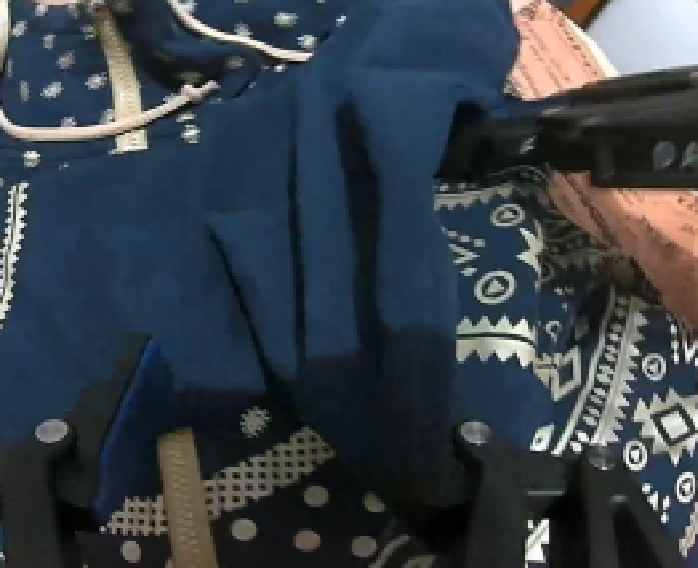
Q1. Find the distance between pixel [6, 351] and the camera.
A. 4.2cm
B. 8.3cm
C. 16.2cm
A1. C

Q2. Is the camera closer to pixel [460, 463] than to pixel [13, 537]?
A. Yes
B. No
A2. B

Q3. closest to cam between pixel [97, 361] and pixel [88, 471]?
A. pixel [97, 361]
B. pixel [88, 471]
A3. B

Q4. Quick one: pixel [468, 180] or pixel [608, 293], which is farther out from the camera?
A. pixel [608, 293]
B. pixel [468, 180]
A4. A

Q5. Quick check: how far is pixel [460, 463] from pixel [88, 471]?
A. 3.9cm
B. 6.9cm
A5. B

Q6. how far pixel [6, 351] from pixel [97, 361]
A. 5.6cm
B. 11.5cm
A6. A

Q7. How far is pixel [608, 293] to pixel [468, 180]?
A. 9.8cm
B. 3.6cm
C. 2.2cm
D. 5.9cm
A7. A

